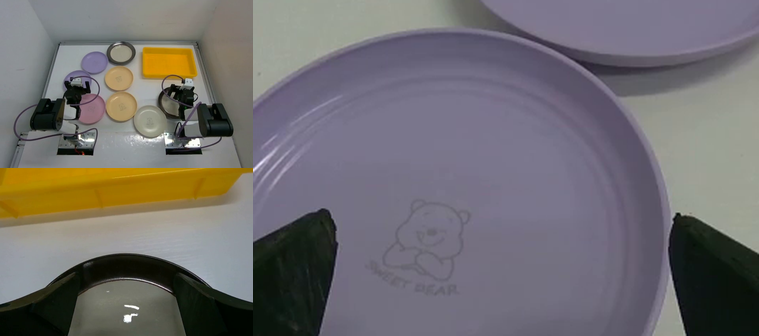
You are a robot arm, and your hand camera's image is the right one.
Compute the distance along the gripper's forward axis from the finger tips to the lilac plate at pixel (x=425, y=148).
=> Approximately 0.092 m.
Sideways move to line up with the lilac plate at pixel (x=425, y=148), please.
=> 0.041 m left.
